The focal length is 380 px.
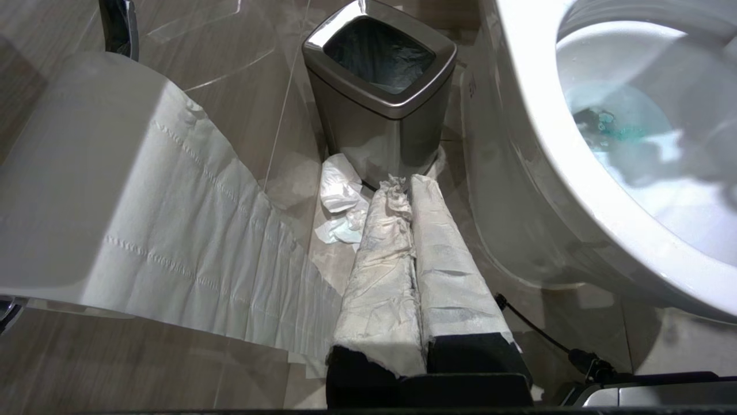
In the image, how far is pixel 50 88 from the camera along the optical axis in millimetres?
147

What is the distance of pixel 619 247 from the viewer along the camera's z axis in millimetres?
323

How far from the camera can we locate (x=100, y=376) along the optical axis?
246mm

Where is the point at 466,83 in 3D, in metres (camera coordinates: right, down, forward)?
(0.209, -0.278, 0.839)

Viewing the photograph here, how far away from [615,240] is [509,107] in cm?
18.8

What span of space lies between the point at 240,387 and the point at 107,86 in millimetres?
420

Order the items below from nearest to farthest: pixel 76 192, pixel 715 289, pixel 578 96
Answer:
pixel 76 192
pixel 715 289
pixel 578 96

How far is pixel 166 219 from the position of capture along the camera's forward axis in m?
0.159

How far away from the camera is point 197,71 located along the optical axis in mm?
333

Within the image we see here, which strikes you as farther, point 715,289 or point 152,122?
point 715,289

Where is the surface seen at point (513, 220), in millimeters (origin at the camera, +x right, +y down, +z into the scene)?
(242, 17, 649)

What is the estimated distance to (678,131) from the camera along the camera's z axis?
20.60 inches

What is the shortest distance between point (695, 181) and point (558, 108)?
0.867ft

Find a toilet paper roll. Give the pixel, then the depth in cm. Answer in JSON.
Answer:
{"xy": [87, 172], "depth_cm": 13.4}

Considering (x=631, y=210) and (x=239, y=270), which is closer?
(x=239, y=270)

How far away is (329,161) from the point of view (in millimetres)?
806

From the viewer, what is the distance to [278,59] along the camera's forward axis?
1.775 feet

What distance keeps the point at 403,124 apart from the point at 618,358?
1.803 feet
